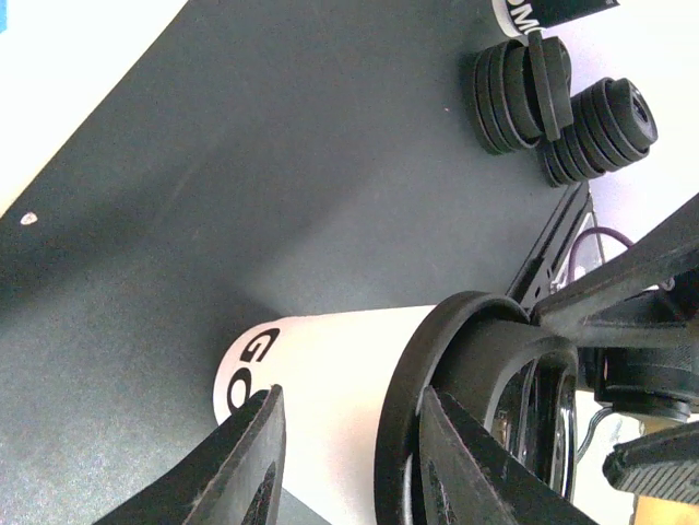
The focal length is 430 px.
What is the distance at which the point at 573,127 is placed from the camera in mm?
422

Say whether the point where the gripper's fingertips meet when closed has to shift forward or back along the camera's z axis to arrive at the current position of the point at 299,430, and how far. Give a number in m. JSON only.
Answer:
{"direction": "forward", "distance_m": 0.029}

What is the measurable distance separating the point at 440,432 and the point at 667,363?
27.4cm

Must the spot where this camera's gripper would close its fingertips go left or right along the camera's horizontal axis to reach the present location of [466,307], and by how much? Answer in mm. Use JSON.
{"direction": "right", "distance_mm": 31}

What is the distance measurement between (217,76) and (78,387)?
0.137 meters

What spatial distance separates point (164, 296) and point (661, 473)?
0.164 m

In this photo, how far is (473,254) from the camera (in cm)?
34.4

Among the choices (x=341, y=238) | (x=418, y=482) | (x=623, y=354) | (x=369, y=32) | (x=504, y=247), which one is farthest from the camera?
(x=504, y=247)

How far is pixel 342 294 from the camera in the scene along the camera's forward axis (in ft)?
0.778

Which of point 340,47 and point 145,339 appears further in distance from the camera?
point 340,47

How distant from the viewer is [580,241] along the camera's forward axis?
20.26 inches

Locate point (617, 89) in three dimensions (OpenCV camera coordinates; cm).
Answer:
(25.3, -16.7, 40.3)

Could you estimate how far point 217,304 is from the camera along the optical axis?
18.4cm

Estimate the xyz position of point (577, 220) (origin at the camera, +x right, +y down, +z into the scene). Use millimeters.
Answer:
(284, -57, 536)

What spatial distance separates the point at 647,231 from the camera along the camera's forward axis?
0.576 m

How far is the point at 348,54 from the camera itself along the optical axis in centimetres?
24.9

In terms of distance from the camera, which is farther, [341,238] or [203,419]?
[341,238]

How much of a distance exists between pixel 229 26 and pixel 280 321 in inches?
5.31

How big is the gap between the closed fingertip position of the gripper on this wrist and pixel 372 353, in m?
0.030

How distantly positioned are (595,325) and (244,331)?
5.49 inches

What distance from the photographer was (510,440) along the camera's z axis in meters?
0.127

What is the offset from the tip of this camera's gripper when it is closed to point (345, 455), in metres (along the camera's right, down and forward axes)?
(-0.002, 0.016, 0.015)

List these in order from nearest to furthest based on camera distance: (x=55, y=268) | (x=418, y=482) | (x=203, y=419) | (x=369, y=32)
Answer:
1. (x=418, y=482)
2. (x=55, y=268)
3. (x=203, y=419)
4. (x=369, y=32)

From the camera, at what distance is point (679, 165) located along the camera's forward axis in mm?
513

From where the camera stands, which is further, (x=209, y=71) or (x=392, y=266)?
(x=392, y=266)

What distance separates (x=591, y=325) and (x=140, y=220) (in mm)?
165

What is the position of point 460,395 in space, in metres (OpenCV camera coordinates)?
(0.026, 0.031, 0.103)
